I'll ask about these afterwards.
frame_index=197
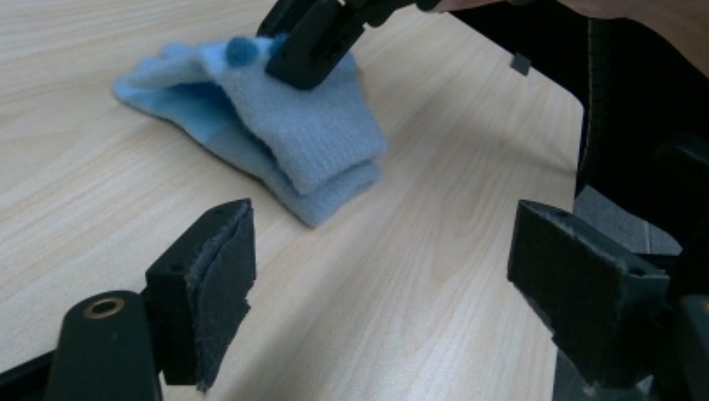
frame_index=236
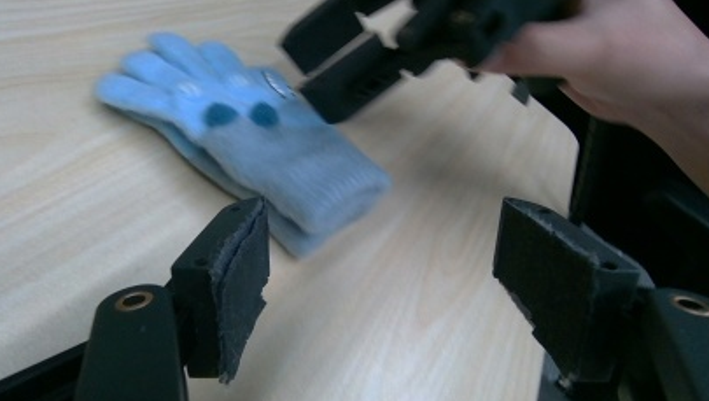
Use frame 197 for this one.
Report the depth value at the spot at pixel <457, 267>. The distance from the camera to the spot at pixel <457, 267> comes out to 19.7 cm.
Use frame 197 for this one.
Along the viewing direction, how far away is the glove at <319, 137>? The camera depth at the glove at <319, 137> is 16.7 cm.
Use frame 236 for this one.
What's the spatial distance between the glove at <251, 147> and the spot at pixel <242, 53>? distance from the glove at <251, 147> to the spot at pixel <242, 53> is roughly 10.2 cm
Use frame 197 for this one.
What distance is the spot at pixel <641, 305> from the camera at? The spot at pixel <641, 305> appears at a camera distance of 6.7 cm.
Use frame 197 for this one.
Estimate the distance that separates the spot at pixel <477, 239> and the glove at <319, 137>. The real-world distance between the spot at pixel <477, 239> and the glove at <319, 137> is approximately 11.0 cm.
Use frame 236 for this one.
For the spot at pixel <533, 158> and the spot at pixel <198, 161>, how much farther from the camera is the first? Relative to the spot at pixel <198, 161>, the spot at pixel <533, 158> is further back by 17.6 cm.
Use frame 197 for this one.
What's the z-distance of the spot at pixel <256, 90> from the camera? The estimated depth of the spot at pixel <256, 90> from the camera is 15.3 cm.
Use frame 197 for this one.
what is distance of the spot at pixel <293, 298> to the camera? Seen from the camera, the spot at pixel <293, 298> lies at a depth of 15.2 cm.
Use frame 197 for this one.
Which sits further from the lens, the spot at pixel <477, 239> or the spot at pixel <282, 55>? Given the spot at pixel <282, 55> and the spot at pixel <477, 239>, the farther one from the lens is the spot at pixel <477, 239>.
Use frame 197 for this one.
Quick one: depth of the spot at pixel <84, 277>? Seen from the camera, the spot at pixel <84, 277> lies at a depth of 12.9 cm.
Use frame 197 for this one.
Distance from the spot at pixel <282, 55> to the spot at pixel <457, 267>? The spot at pixel <457, 267> and the spot at pixel <282, 55> are 13.2 cm apart.
